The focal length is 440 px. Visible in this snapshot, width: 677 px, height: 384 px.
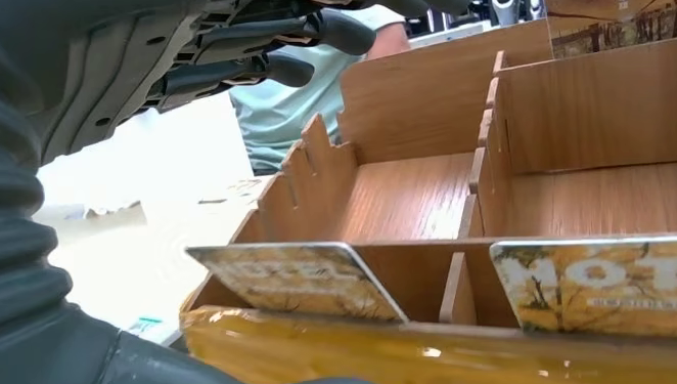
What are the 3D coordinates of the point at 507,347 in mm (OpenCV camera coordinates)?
(40, 36, 100)

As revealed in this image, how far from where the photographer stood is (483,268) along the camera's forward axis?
0.411 feet

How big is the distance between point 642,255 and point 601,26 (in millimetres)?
137

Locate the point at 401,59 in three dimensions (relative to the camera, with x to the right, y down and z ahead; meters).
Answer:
(0.034, -0.071, 0.237)

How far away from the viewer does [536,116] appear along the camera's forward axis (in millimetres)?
192

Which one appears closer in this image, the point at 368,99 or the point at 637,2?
the point at 637,2

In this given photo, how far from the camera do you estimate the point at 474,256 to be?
0.412 ft

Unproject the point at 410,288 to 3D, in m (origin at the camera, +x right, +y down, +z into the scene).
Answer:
(0.023, 0.031, 0.141)

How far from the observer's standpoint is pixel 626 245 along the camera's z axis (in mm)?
68

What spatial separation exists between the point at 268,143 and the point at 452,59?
0.77m

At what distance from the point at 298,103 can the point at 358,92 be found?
69.9cm

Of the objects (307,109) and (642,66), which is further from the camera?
(307,109)

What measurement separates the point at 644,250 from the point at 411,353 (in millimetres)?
64

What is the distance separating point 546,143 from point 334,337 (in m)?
0.13

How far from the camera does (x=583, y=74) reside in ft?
0.58

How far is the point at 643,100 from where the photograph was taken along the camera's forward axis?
17.2 centimetres

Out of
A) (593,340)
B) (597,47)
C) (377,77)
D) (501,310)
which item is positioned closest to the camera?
(593,340)

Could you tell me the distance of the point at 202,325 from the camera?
0.15 meters

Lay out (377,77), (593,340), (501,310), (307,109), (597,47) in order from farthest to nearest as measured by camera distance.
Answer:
(307,109) → (377,77) → (597,47) → (501,310) → (593,340)

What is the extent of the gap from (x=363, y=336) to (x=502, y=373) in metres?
0.04

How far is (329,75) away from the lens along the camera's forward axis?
925mm

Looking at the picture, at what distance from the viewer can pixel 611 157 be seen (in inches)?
7.29

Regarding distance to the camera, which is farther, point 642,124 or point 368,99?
point 368,99
